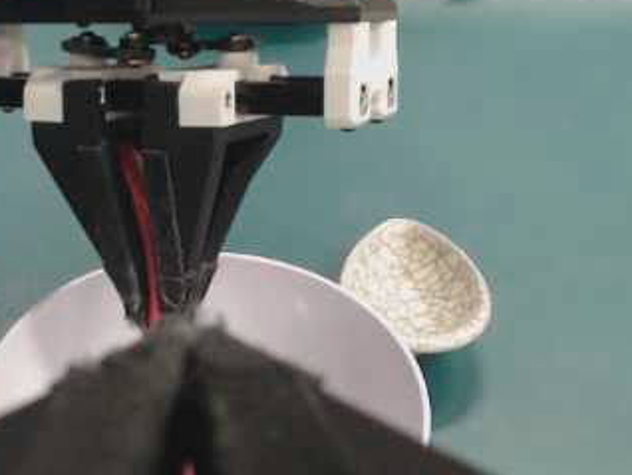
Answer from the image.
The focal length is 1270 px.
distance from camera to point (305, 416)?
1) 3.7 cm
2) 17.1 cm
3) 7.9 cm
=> 3) 7.9 cm
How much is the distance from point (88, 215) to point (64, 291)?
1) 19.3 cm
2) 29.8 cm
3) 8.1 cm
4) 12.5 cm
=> 4) 12.5 cm
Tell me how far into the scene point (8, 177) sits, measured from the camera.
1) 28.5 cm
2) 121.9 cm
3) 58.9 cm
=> 3) 58.9 cm
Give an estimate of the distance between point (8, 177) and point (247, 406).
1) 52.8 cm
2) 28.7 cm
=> 1) 52.8 cm
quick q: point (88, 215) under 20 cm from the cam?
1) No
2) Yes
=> 1) No
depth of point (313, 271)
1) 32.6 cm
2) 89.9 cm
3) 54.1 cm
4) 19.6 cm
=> 3) 54.1 cm
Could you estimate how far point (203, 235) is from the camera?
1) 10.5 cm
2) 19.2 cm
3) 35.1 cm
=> 3) 35.1 cm
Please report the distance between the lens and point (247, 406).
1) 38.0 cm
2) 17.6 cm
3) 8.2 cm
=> 3) 8.2 cm
